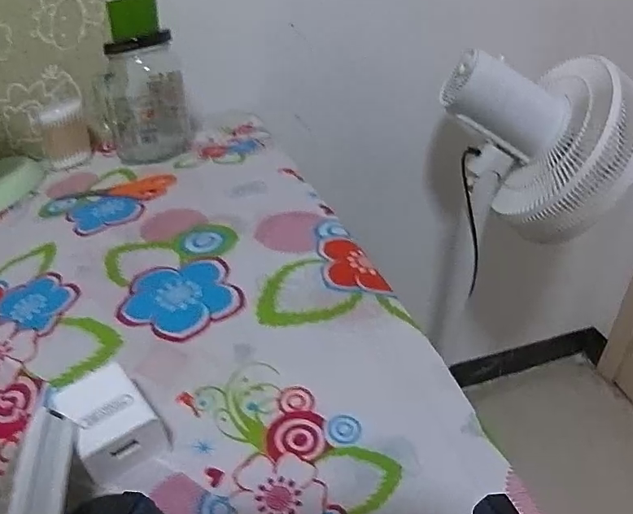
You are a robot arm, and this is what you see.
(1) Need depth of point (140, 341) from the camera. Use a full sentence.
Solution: The distance from the camera to point (140, 341) is 0.271 meters.
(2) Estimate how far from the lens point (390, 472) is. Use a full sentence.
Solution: As far as I can tell, point (390, 472) is 0.194 meters from the camera.
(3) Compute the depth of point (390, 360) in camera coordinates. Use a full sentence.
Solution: In this image, the depth of point (390, 360) is roughly 0.252 meters.
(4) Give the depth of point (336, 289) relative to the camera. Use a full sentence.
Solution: From the lens, point (336, 289) is about 0.306 meters away.
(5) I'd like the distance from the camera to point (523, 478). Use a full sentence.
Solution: The distance from the camera to point (523, 478) is 0.953 meters.
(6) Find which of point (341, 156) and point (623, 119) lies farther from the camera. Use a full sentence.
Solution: In terms of distance to the camera, between point (341, 156) and point (623, 119) the larger belongs to point (341, 156).
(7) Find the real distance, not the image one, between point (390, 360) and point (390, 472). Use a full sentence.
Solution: Point (390, 360) and point (390, 472) are 0.069 meters apart.
